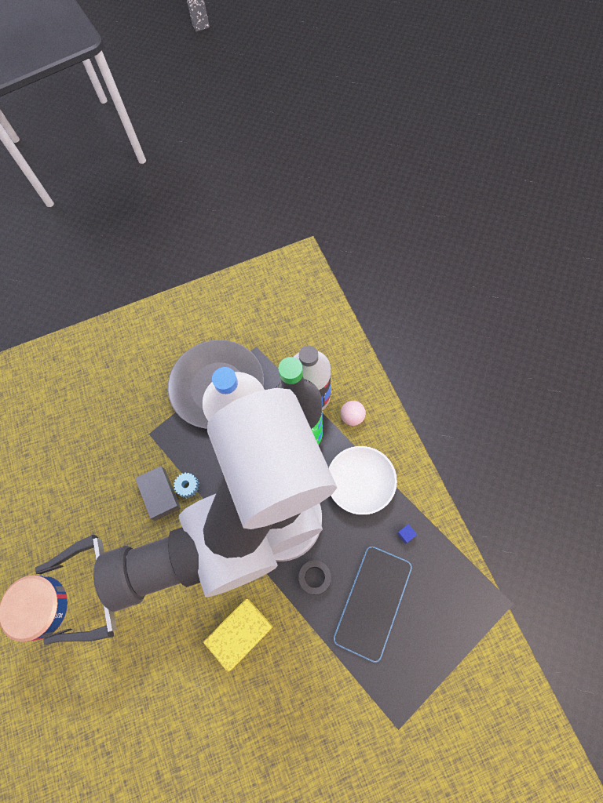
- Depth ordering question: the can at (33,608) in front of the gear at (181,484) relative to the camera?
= yes
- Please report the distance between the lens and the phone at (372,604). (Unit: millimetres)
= 840
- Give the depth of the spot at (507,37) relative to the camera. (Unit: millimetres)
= 2203
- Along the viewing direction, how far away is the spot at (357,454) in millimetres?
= 920
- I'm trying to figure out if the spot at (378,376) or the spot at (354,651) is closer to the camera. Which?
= spot at (354,651)
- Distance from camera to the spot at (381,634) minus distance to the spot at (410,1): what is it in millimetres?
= -1488
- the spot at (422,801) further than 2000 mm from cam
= no
